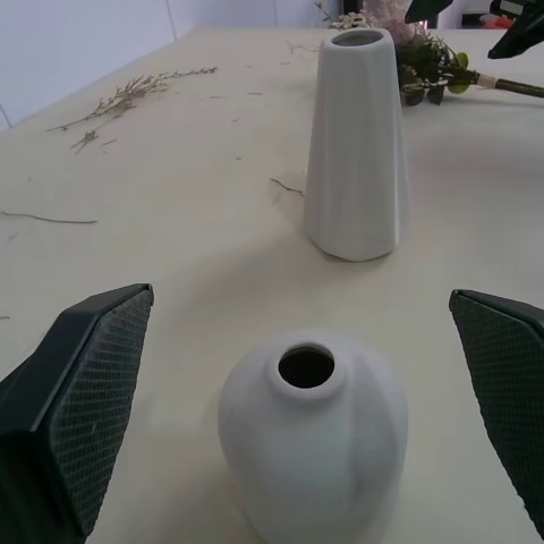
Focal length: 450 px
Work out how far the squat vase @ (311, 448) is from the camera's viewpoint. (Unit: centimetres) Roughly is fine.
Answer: 12 centimetres.
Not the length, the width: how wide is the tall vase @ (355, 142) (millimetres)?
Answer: 58 millimetres.
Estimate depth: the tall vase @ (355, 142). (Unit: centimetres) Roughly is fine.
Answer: 26 centimetres.
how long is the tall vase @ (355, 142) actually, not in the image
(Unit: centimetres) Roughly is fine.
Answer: 14 centimetres.
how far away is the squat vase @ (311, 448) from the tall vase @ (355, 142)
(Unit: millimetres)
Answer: 192 millimetres.
